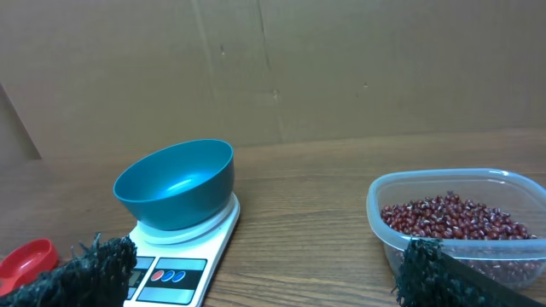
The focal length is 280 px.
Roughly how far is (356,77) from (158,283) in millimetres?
494

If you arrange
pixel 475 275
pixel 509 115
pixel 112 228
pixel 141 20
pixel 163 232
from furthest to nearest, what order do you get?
pixel 141 20 > pixel 509 115 > pixel 112 228 > pixel 163 232 > pixel 475 275

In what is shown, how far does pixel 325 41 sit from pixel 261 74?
0.493 feet

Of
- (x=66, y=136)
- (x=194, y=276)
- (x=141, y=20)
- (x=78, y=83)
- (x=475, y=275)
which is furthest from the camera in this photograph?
(x=66, y=136)

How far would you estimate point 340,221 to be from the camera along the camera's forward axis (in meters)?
0.380

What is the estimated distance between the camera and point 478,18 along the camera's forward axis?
47.2 centimetres

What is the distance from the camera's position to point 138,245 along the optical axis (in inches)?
14.78

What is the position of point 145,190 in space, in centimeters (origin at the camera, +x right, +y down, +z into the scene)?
(-19.5, 6.0, 42.9)

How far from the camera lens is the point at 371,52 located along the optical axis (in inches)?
21.08

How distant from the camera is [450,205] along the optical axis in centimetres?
29.8

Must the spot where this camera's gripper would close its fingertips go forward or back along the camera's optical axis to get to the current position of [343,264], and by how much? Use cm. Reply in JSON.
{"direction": "forward", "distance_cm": 22.0}

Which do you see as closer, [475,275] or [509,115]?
[475,275]

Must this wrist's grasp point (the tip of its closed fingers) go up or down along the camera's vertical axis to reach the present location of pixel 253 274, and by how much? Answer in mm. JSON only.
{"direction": "down", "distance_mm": 109}

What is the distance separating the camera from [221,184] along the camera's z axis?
0.358 meters

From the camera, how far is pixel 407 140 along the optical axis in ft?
1.830

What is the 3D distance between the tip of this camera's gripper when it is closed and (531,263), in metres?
0.241

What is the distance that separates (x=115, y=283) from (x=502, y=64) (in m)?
0.647

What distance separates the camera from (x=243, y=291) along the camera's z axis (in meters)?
0.308

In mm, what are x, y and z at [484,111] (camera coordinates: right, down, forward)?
(412, -79, 531)

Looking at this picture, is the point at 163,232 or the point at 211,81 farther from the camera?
the point at 211,81

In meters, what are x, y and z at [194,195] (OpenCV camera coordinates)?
(-0.091, 0.052, 0.331)

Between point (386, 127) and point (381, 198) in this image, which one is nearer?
point (381, 198)

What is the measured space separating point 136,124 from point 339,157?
54.5cm

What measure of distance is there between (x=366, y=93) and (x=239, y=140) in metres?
0.313

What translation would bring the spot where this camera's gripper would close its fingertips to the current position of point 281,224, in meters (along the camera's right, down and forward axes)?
(0.015, 0.068, 0.301)

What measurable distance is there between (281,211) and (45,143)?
0.859 metres

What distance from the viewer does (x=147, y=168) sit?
17.24 inches
